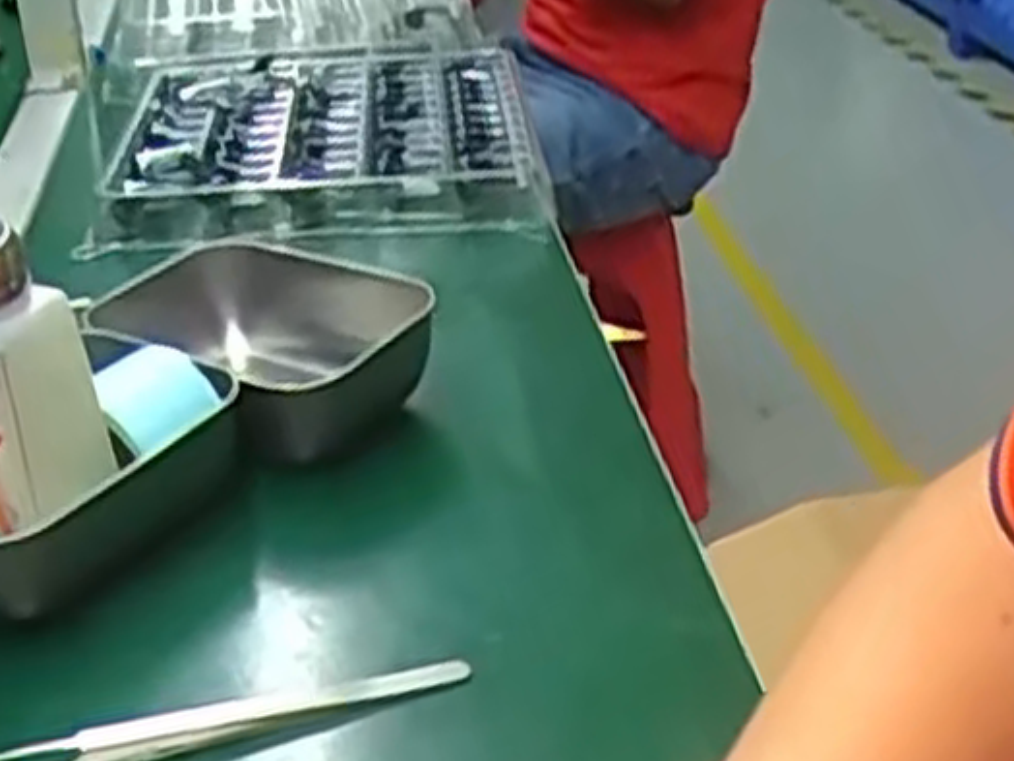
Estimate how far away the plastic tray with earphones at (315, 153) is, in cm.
95.0
